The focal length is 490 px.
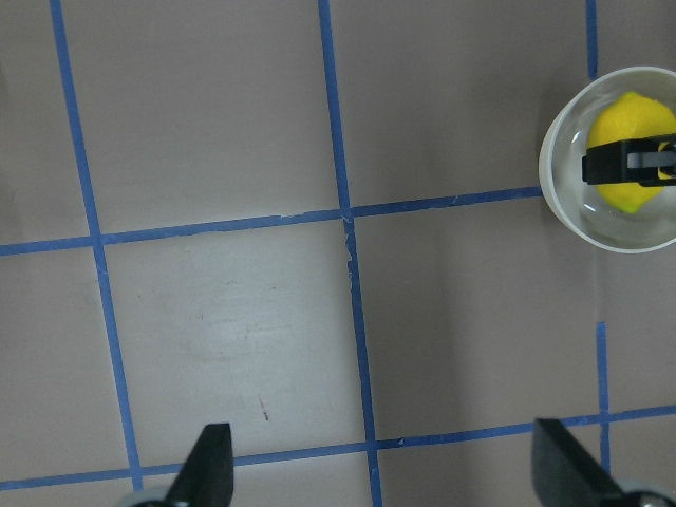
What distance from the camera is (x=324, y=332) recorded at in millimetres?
492

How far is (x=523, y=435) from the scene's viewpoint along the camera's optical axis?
51.6cm

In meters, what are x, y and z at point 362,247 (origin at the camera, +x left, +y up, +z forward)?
(-0.016, 0.004, 0.479)

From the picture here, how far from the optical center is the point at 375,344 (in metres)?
0.496

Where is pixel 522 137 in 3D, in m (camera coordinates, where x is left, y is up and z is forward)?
(-0.164, 0.107, 0.463)

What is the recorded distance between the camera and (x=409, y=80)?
451 mm

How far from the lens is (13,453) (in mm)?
508

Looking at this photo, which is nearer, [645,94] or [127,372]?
[645,94]

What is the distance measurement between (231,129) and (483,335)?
1.036ft

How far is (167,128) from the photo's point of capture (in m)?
0.454

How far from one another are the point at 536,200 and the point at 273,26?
0.292 m

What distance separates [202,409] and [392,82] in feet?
1.215

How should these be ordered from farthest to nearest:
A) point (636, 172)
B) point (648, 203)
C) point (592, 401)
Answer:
point (592, 401) → point (648, 203) → point (636, 172)

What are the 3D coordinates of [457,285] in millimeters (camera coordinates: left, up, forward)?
(-110, -33, 488)

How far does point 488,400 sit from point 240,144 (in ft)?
1.167

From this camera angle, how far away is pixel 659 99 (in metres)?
0.440

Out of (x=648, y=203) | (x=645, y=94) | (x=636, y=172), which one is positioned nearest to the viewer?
(x=636, y=172)

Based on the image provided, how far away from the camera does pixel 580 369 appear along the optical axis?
0.506 m

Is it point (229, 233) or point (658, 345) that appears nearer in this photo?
point (229, 233)

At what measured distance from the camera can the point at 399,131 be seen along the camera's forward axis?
459mm

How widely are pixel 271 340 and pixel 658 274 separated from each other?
39.0cm

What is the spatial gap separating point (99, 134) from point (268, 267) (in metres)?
0.197
